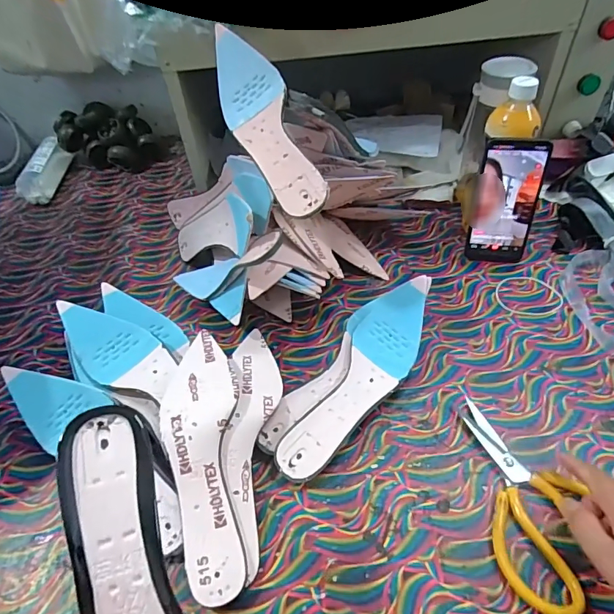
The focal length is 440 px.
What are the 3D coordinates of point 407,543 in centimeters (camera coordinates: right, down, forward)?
(8.9, 21.1, 39.1)

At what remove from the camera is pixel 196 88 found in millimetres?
651

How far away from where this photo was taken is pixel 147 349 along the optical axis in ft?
1.674

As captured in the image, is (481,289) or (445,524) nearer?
(445,524)

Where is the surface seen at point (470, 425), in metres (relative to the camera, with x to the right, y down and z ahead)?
(0.171, 0.123, 0.458)

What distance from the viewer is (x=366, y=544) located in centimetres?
39.3

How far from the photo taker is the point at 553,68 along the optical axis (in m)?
0.671

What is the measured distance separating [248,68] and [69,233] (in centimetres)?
44.1

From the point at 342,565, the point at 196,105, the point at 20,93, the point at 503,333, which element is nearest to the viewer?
the point at 342,565

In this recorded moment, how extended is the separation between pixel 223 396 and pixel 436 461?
0.223m

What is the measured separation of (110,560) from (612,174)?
870mm

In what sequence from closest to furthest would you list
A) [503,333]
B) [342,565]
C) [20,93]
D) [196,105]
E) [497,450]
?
[342,565], [497,450], [503,333], [196,105], [20,93]

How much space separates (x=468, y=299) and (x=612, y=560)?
33.4 centimetres

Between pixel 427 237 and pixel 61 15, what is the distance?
702 mm

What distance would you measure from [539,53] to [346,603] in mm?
784

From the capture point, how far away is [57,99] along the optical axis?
34.85 inches

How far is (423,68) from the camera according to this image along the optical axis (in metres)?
0.861

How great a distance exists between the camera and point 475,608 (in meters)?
0.354

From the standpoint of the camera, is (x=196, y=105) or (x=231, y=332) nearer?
(x=231, y=332)

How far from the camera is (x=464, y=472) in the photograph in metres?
0.431

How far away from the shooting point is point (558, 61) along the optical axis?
0.664 m

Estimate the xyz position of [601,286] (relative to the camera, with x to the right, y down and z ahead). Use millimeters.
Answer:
(383, -27, 571)
